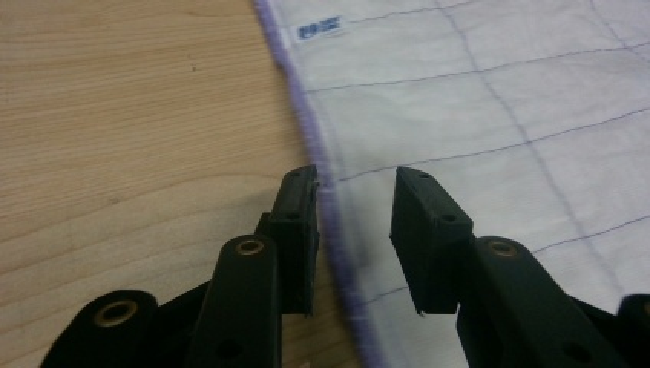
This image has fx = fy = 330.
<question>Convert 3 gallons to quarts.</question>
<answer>12 quarts</answer>
<question>How far do you reckon the surface at (624, 36) is from the surface at (430, 266)? Use centimetres. Round it.</question>
<answer>22 cm</answer>
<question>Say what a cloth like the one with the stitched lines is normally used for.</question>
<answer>Wiping and cleaning surfaces</answer>
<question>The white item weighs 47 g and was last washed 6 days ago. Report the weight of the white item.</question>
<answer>The white item weighs 47 g.</answer>
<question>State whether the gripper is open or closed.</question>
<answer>The gripper is open.</answer>
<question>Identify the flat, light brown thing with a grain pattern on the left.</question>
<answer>It is a wooden surface, such as a tabletop.</answer>
